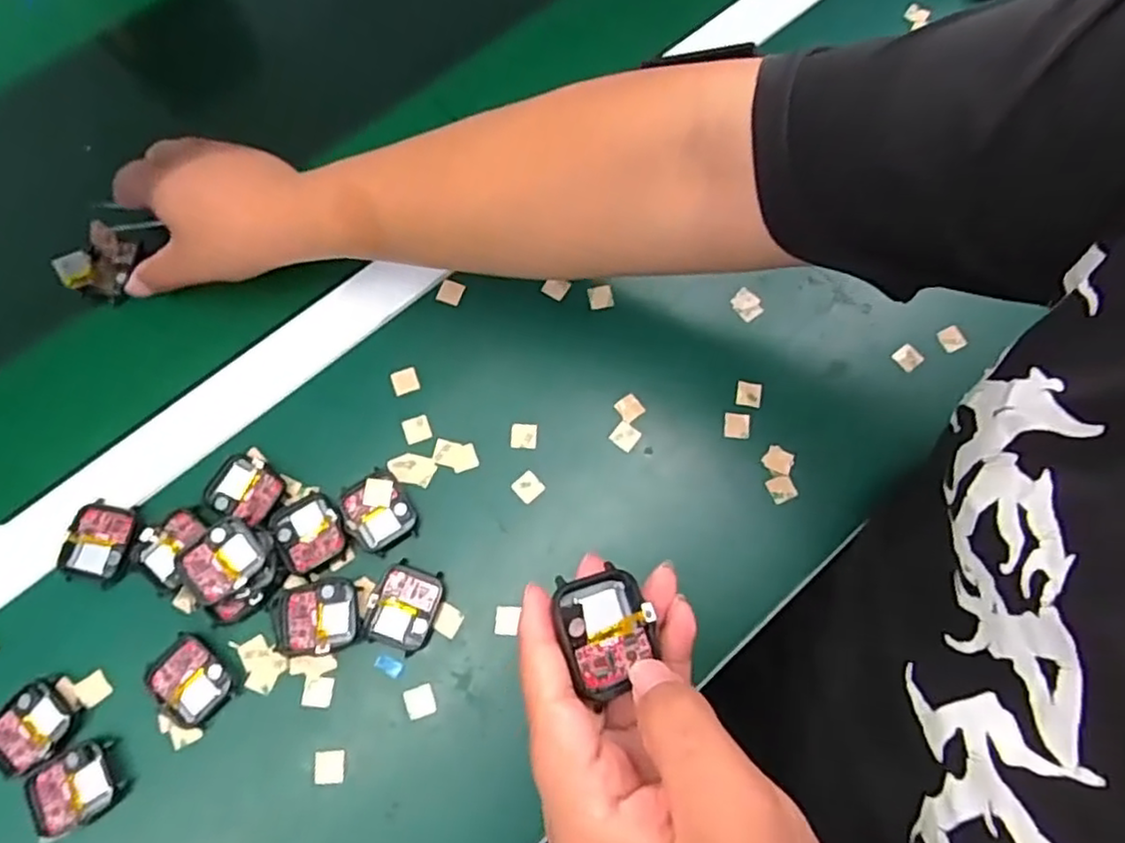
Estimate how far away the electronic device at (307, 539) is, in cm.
40.0
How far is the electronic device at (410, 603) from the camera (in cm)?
39.2
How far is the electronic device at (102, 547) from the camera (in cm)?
39.7
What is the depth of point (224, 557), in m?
0.374
